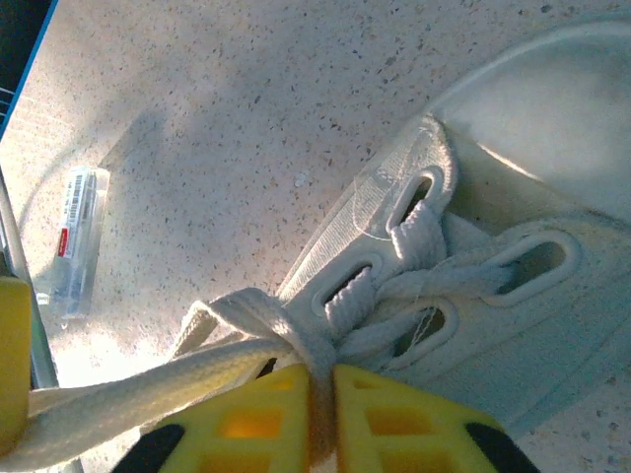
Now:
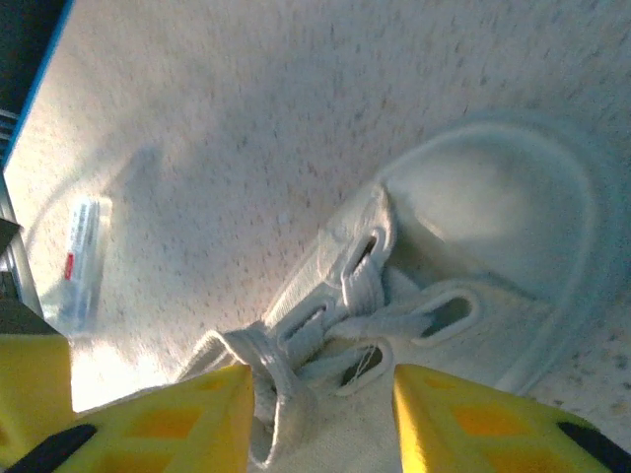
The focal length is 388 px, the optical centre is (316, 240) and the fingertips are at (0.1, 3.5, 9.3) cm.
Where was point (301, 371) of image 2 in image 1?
[346, 341]
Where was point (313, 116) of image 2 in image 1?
[336, 65]
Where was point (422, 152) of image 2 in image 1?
[488, 71]
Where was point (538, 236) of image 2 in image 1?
out of view
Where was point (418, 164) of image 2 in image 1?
[484, 86]
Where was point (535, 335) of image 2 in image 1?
out of view
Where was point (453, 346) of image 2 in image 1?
[539, 304]
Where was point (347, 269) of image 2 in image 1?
[394, 218]
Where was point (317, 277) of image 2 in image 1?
[353, 231]
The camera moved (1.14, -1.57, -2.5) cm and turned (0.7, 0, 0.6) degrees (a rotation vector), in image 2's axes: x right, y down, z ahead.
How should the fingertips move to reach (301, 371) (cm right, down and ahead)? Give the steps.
Same point in image 1: (346, 341)
Lens distortion: small
With the camera's turn undone = (346, 341) rotated by (-0.7, 0, -0.6) degrees = (347, 346)
Parallax in x = 347 − 301 = 46 px
Pixels from centre = 347 − 316 = 31 px
Depth = (focal length × move right − pixels from centre × move ahead) / parallax = (388 × 1.14 − 31 × (-2.5)) / 46 = (442.32 − (-77.5)) / 46 = 519.82 / 46 = 11.3 cm
Right of the camera = (x − centre x) × depth / focal length = (301 − 316) × 11.3 / 388 = -0.4 cm
Down from the camera = (y − centre y) × depth / focal length = (371 − 240) × 11.3 / 388 = 3.8 cm
From the fingertips = (right, down, depth) − fingertips = (-0.4, 3.8, 11.3) − (0.1, 3.5, 9.3) = (-0.5, 0.3, 2.0) cm
Would the fingertips close on that exact spot? no
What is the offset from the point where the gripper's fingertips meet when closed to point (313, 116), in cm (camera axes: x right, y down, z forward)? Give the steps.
Same point in image 1: (336, 65)
Lens distortion: small
With the camera's turn undone = (336, 65) rotated by (-0.7, 0, -0.6) degrees = (334, 70)
Parallax in y = 70 − 116 = -46 px
Pixels from centre = 70 − 240 = -170 px
Depth = (focal length × move down − pixels from centre × move ahead) / parallax = (388 × (-1.57) − (-170) × (-2.5)) / (-46) = (-609.16 − 425) / (-46) = -1034.16 / (-46) = 22.5 cm
Right of the camera = (x − centre x) × depth / focal length = (313 − 316) × 22.5 / 388 = -0.2 cm
Down from the camera = (y − centre y) × depth / focal length = (116 − 240) × 22.5 / 388 = -7.2 cm
From the fingertips = (right, down, depth) − fingertips = (-0.2, -7.2, 22.5) − (0.1, 3.5, 9.3) = (-0.3, -10.7, 13.2) cm
Would the fingertips close on that exact spot? no
